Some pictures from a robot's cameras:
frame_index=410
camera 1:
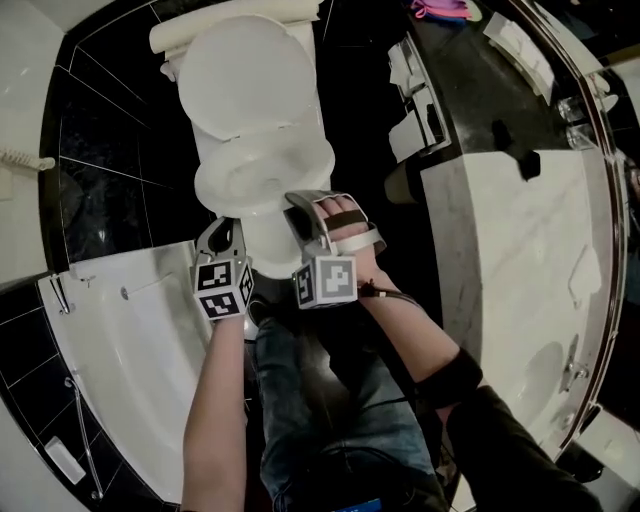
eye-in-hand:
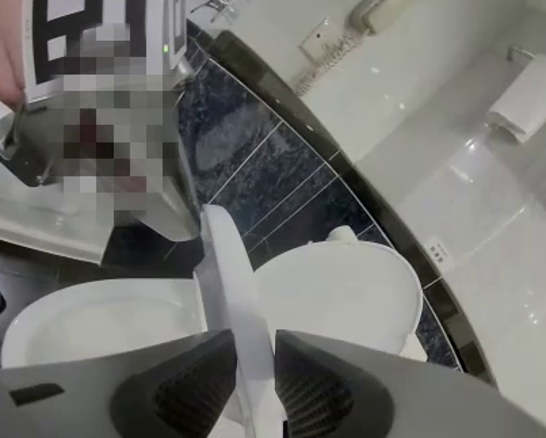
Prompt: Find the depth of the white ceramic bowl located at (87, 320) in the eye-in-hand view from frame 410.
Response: 11.4 inches

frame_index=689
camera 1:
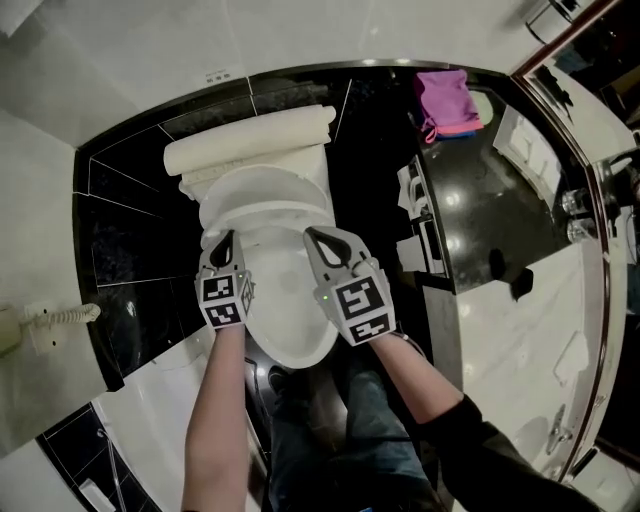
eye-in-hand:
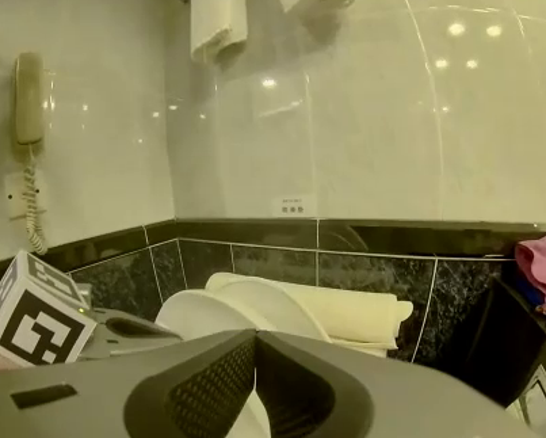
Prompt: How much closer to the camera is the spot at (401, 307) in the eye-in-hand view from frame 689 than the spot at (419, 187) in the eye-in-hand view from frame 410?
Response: 9.1 inches

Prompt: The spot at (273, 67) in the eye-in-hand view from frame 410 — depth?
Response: 15.4 inches

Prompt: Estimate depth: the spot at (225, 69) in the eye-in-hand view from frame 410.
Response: 14.3 inches

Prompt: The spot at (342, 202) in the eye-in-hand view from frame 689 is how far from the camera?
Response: 15.2 inches

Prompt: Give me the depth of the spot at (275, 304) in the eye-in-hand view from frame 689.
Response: 10.5 inches

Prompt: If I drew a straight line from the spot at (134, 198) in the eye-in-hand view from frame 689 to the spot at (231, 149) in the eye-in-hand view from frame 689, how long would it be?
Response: 12.0 inches

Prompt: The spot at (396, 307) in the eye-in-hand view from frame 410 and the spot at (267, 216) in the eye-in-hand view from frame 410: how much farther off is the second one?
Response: 17.1 inches

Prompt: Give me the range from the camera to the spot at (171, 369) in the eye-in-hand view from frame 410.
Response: 2.2 inches

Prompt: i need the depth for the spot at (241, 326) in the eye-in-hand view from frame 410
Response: 4.0 inches

